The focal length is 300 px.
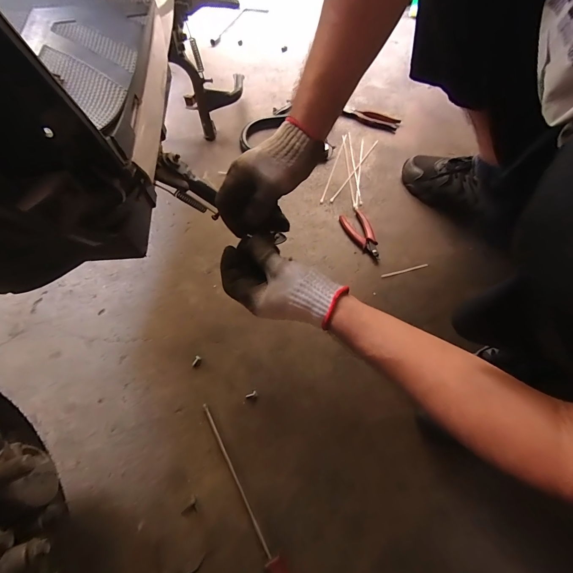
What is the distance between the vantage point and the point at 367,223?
620 mm

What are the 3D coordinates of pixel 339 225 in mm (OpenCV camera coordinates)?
(109, -127, 623)

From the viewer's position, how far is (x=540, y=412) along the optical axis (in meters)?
0.23

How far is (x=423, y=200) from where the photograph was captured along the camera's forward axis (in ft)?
2.17

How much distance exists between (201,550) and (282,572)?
0.10 meters

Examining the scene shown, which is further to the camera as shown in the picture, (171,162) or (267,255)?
(171,162)

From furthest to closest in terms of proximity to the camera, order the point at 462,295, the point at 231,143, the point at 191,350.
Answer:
the point at 231,143 → the point at 462,295 → the point at 191,350

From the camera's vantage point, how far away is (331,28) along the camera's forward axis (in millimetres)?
305

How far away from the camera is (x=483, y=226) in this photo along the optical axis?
579mm

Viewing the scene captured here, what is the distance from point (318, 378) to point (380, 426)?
0.349 feet

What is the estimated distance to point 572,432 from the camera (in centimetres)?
21.6

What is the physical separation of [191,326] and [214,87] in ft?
1.86

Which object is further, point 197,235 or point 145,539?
point 197,235

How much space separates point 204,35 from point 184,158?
0.65m

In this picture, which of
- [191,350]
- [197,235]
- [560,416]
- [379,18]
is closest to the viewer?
[560,416]

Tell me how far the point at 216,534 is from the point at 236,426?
0.401ft

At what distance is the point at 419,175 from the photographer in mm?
646

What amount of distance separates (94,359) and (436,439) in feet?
1.72

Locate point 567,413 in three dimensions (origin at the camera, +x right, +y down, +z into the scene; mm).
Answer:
(214, 97, 230)

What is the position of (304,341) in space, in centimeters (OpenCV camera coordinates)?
(2.9, 8.9, 49.3)

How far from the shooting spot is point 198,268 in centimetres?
57.4

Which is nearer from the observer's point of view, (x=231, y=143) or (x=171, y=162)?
(x=171, y=162)

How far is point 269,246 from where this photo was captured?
346mm
